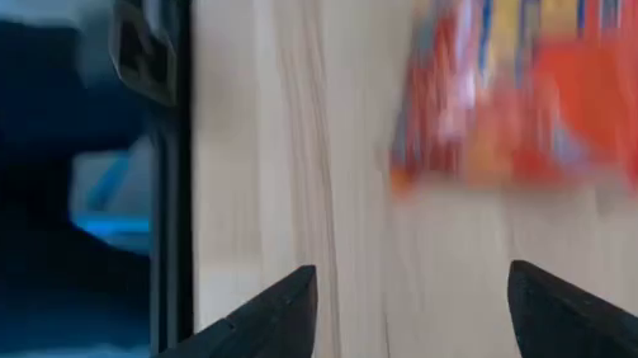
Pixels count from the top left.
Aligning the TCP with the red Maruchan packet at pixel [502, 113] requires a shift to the right.
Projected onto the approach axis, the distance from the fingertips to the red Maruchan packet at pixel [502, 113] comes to 11cm.
